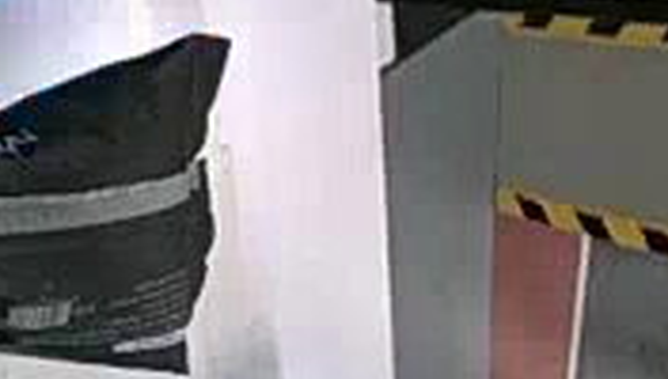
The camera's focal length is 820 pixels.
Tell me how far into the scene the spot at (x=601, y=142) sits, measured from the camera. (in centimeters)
255.7
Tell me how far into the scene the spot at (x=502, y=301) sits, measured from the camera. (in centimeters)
314.8
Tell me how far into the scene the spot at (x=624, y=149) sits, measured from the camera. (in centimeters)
253.1
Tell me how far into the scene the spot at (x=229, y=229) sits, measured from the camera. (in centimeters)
48.8
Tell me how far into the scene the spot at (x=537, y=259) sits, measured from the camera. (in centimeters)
333.6
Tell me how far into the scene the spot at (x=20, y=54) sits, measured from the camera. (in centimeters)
34.2
